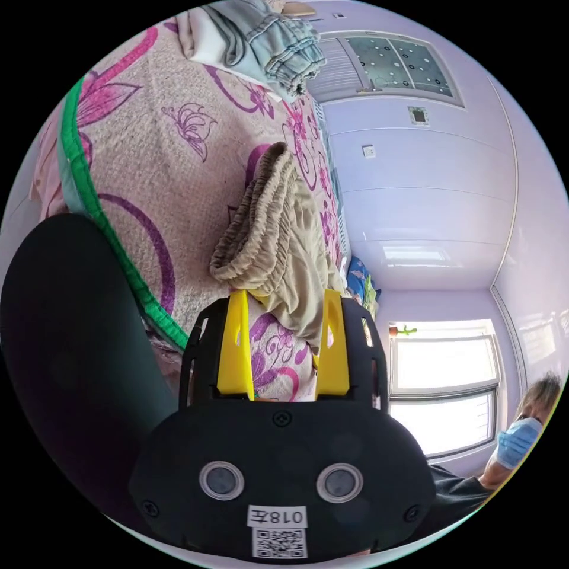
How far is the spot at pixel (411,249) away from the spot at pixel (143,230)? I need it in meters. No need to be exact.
2.18 meters
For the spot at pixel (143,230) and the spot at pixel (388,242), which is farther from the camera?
the spot at pixel (388,242)
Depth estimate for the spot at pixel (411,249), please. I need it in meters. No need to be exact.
1.57 meters
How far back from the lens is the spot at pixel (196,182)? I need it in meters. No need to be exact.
0.13 meters
